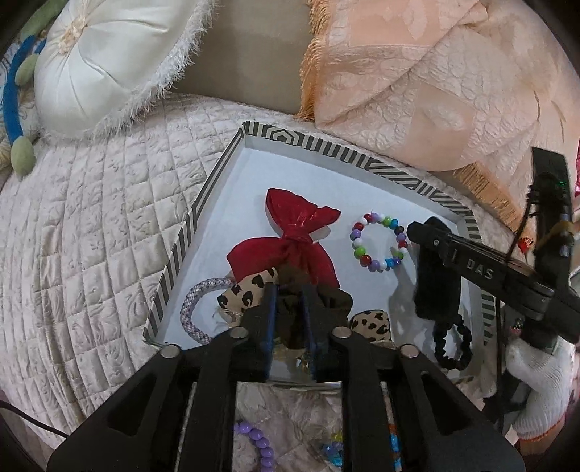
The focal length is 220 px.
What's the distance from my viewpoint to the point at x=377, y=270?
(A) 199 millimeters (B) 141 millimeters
A
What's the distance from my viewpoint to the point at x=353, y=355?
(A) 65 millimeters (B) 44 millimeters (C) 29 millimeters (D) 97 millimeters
A
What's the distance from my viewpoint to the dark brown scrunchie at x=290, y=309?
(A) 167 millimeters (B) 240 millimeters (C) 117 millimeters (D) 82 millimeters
C
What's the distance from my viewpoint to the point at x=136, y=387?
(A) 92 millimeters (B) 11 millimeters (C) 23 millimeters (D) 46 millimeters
D
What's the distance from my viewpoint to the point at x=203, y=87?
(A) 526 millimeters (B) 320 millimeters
B
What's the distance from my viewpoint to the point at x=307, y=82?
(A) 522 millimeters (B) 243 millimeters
B
